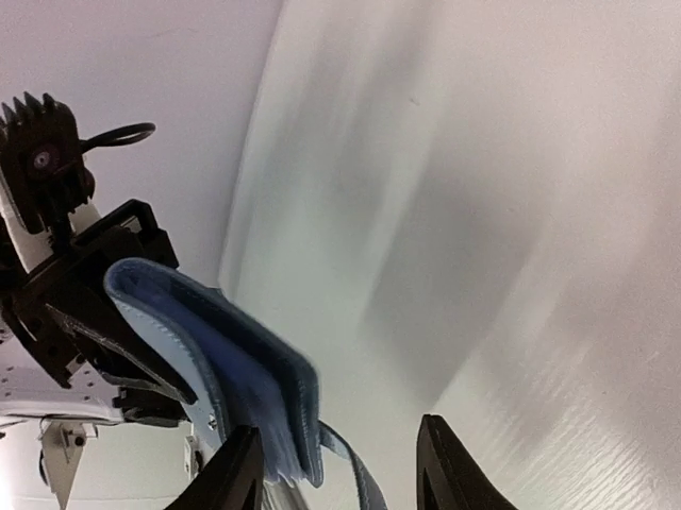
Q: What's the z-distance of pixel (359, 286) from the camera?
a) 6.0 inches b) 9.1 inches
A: b)
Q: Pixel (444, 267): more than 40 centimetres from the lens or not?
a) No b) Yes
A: a)
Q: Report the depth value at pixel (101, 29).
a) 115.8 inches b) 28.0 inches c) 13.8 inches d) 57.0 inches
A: c)
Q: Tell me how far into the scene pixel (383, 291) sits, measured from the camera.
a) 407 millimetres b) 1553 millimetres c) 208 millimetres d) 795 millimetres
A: c)
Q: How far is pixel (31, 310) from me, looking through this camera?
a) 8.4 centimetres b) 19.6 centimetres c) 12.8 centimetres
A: c)
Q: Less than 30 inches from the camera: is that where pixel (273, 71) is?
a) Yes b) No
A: a)
